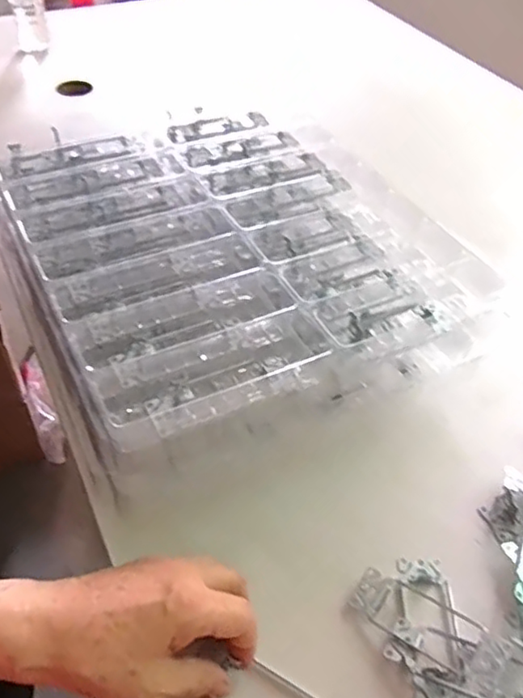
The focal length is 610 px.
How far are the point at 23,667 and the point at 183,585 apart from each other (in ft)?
0.301

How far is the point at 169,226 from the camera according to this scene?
1.843ft

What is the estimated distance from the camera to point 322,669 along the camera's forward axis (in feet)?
1.327

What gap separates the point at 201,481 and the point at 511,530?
246 mm

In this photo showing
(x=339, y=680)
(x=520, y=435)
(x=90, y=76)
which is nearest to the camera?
(x=339, y=680)

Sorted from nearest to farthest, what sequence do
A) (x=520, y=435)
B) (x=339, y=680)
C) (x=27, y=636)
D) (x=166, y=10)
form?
(x=27, y=636), (x=339, y=680), (x=520, y=435), (x=166, y=10)

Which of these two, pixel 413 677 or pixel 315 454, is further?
pixel 315 454

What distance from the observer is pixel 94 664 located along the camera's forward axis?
0.317 m

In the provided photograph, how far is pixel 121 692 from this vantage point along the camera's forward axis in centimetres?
32.8

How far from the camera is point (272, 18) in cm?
136.4

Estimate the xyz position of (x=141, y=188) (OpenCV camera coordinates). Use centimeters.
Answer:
(-11.8, -15.6, 60.2)

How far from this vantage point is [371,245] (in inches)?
21.89

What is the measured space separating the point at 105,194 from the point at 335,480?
0.334m

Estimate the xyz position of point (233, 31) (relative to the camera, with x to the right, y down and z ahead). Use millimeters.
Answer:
(-61, -685, 1342)

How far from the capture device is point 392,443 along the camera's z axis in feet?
1.690

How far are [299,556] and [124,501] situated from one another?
0.442ft

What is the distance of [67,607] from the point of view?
33.1 cm

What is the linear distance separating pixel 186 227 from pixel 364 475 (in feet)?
0.903

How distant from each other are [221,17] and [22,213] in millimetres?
990

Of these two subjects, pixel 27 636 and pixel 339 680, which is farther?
pixel 339 680

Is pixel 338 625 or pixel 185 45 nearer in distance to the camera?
pixel 338 625

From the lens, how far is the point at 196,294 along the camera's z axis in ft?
1.635

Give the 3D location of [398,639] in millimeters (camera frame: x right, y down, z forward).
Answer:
(94, 198, 412)
